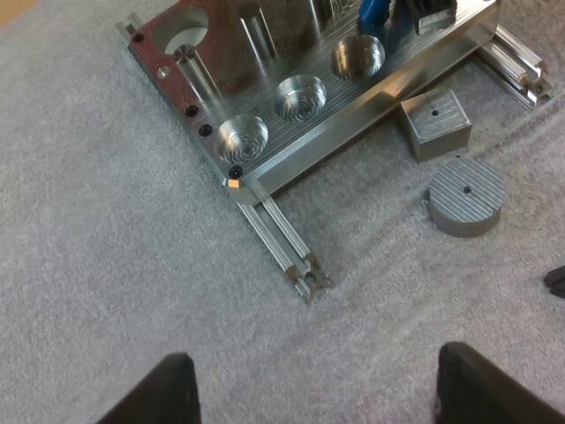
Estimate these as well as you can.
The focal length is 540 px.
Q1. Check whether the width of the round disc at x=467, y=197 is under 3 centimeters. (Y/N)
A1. N.

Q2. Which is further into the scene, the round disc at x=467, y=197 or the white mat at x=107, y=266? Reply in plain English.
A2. Between the round disc at x=467, y=197 and the white mat at x=107, y=266, the object deeper in the scene is the white mat.

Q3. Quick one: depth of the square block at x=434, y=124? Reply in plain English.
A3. The square block at x=434, y=124 has a depth from the camera of 39.5 centimeters.

